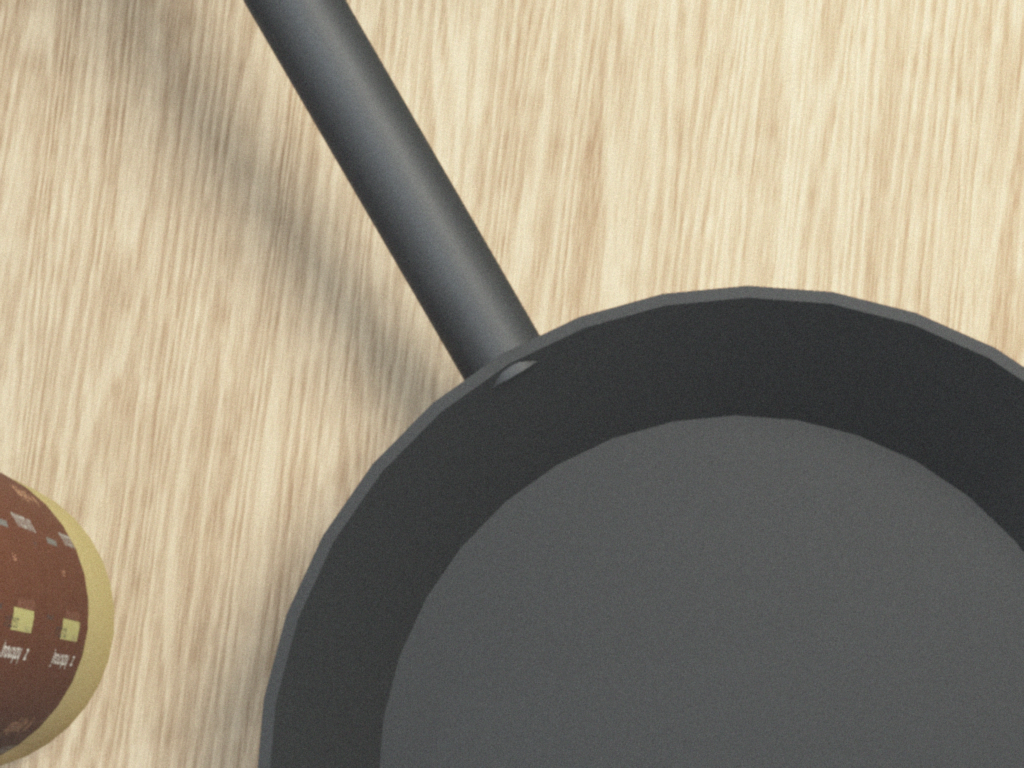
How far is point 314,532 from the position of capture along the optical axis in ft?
2.116

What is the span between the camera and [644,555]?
640mm

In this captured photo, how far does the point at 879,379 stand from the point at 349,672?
15.2 cm

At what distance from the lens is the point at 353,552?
60.7 cm

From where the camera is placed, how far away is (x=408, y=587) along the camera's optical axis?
0.631 m

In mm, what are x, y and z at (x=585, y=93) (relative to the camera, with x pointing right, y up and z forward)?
(20, 77, 661)

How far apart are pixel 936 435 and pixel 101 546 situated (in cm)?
21.7

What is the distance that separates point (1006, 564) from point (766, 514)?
0.207 ft

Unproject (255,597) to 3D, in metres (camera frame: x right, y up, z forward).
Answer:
(-0.066, -0.055, 0.643)

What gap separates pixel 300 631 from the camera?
0.599 meters

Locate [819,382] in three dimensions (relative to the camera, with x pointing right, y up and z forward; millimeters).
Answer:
(78, 0, 631)

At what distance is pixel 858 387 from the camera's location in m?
0.629

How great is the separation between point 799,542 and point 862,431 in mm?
33

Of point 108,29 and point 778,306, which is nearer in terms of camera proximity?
point 778,306

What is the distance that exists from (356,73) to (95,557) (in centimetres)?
14.1

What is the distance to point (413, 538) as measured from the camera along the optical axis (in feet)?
2.044

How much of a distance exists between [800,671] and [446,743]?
0.092 m

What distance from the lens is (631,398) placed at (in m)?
0.633

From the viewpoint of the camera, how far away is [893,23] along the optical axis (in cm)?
66.3
